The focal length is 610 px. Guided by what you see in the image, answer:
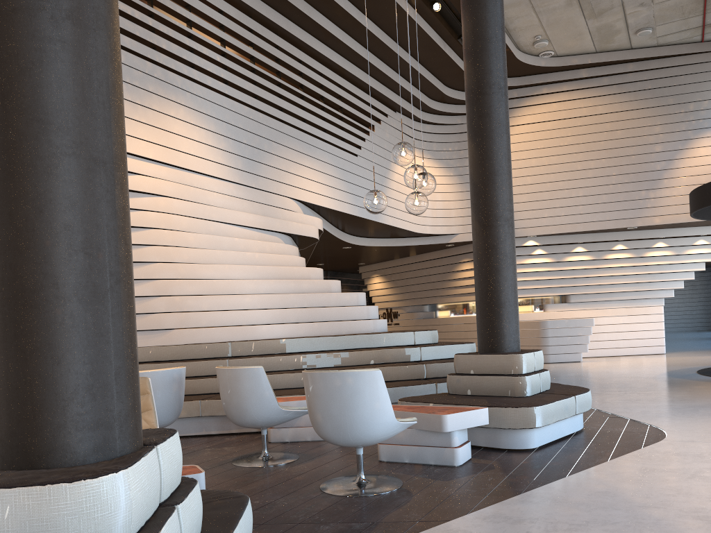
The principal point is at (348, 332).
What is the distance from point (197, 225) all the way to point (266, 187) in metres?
1.55

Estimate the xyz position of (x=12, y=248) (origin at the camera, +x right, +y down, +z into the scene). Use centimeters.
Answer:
(-81, -21, 149)

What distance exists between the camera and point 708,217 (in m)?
10.1

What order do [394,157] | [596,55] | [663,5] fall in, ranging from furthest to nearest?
[596,55], [663,5], [394,157]

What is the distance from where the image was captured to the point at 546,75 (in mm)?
12472

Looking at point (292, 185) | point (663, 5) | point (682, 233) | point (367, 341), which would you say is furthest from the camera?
point (682, 233)

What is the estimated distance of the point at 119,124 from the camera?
165 centimetres

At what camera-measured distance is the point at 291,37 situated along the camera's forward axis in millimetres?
8854

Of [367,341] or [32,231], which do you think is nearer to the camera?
[32,231]

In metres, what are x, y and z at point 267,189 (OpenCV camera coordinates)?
(-1.09, -1.93, 8.25)

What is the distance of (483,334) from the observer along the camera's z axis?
5.43 meters

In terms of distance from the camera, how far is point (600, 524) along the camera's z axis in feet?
9.65

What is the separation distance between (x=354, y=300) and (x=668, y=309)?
24.0 m

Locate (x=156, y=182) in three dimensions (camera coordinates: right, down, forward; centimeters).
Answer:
(-205, -161, 653)

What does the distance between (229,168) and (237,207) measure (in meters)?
0.48

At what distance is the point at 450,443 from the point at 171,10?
5.83 m

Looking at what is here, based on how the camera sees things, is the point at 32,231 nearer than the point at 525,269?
Yes

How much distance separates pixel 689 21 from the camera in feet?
36.1

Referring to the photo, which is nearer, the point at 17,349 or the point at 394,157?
the point at 17,349

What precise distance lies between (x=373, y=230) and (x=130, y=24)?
6669mm

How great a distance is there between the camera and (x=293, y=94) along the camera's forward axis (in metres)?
9.12

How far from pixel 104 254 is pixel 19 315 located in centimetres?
25

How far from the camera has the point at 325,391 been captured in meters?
3.63
